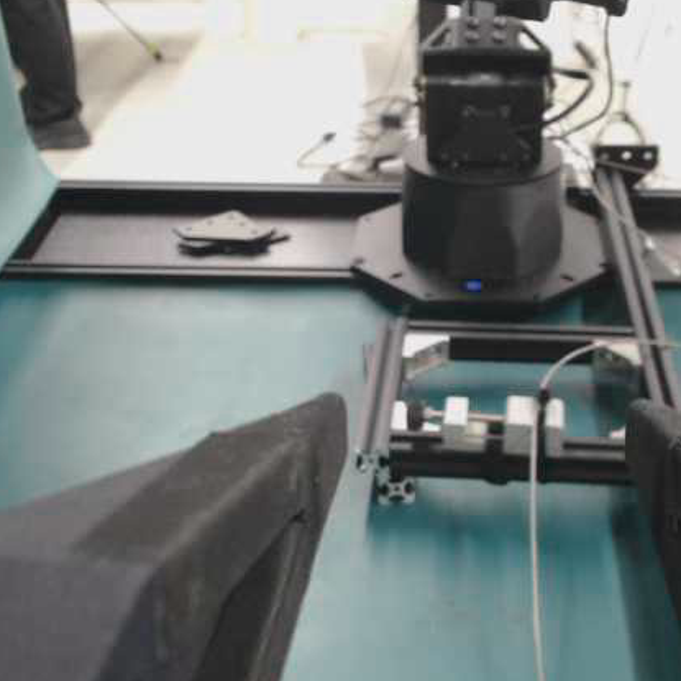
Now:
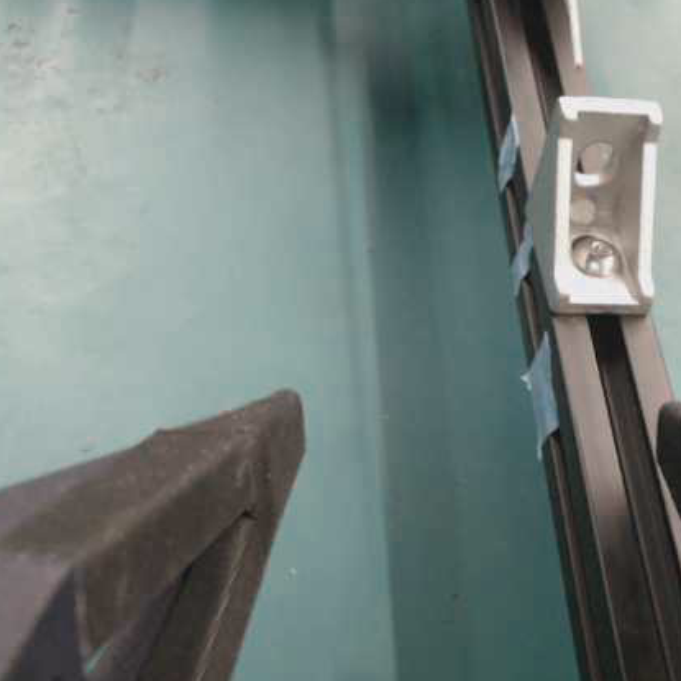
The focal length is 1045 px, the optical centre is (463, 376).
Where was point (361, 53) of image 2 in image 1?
[623, 596]
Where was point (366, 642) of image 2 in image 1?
out of view
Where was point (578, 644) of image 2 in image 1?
out of view
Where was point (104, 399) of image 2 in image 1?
out of view
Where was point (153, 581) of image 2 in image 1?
on the gripper
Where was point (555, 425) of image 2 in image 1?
out of view
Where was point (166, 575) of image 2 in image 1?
on the gripper
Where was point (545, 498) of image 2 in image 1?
out of view
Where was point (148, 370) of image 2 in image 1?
out of view
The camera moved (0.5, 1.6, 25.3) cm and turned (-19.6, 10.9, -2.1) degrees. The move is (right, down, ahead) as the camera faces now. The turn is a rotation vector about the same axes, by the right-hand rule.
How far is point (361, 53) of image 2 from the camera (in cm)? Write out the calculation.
Match in image 1: (623, 596)
Lens distortion: small
Without the rotation = (623, 596) rotated by (19.6, -10.9, 2.1) degrees = (419, 235)
Shift in y = 235 - 53 = 182 px
Pixels from centre = 235 - 376 = -141 px
Depth = (focal length * move down - pixels from centre * move ahead) / shift = (1045 * 1.6 - (-141) * 25.3) / 182 = (1672 - (-3567.3)) / 182 = 5239.3 / 182 = 28.8 cm
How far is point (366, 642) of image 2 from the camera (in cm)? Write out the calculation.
Match in image 1: out of view, so can't triangulate
Depth ~ 18.2 cm
